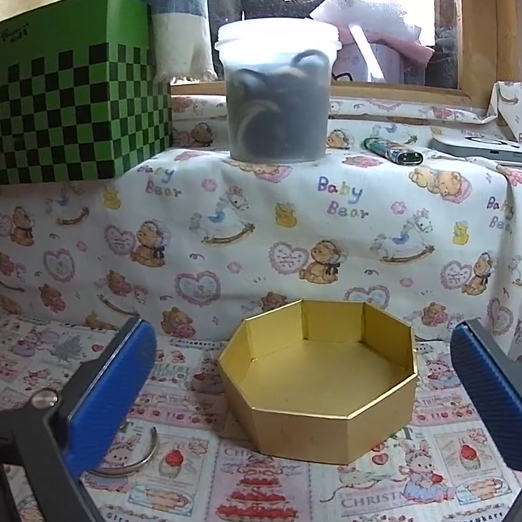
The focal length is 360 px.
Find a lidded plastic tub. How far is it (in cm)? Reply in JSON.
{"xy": [277, 91], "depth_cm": 24.2}
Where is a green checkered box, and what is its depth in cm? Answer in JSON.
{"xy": [61, 103], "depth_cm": 19.9}
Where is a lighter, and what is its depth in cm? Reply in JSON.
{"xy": [393, 152], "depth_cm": 26.9}
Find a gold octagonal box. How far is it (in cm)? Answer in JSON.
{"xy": [322, 391], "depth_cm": 22.5}
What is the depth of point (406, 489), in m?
0.144
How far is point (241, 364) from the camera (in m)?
0.238
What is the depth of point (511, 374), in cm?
7.4
